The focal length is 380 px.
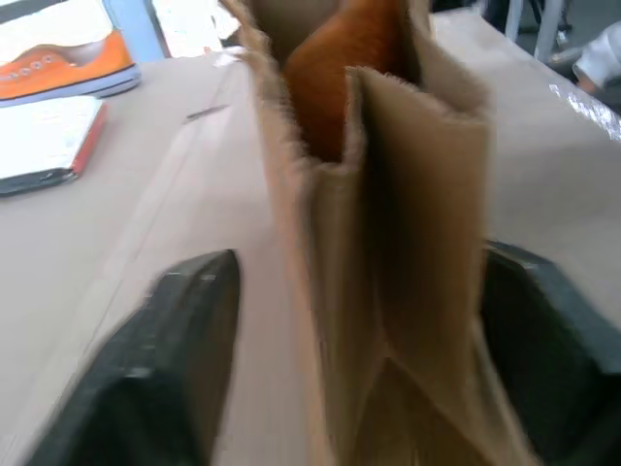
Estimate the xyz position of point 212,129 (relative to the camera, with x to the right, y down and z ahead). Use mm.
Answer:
(-105, -113, 416)

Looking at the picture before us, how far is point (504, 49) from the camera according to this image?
0.48m

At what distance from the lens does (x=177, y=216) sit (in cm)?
30.3

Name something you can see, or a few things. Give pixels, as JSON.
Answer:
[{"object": "toy", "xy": [335, 68]}]

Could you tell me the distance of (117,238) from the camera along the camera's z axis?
29.3cm

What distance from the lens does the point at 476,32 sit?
1.799 ft

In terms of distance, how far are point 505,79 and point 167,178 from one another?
1.200ft

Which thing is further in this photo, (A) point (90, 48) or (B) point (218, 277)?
(A) point (90, 48)

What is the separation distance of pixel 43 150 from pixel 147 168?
0.12 metres

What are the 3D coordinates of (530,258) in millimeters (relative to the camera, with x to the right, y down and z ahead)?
(40, 4, 71)

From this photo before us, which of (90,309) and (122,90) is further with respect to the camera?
(122,90)

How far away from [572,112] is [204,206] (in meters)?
0.33

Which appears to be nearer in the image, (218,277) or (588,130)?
(218,277)

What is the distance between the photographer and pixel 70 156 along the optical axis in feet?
1.24

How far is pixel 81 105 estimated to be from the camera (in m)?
0.45

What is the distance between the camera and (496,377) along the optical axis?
0.241 ft

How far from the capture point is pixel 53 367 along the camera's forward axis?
21.1 cm
